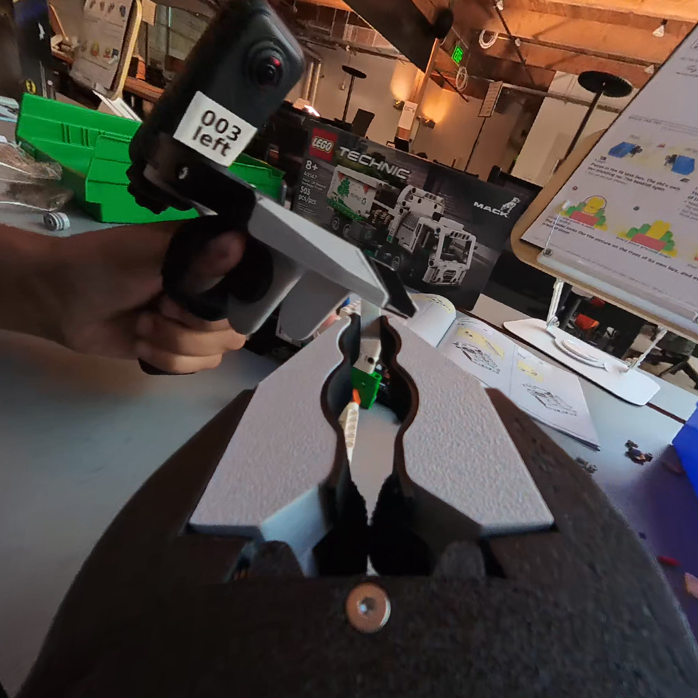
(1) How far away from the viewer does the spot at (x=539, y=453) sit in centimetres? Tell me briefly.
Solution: 7 centimeters, roughly.
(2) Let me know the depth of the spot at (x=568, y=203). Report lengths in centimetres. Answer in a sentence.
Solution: I'd estimate 51 centimeters.
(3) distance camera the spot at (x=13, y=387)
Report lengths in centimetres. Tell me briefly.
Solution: About 23 centimeters from the camera.
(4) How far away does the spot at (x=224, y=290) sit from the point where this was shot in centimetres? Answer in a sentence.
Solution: Its depth is about 18 centimeters.
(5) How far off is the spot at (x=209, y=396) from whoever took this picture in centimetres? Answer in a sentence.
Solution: I'd estimate 26 centimeters.
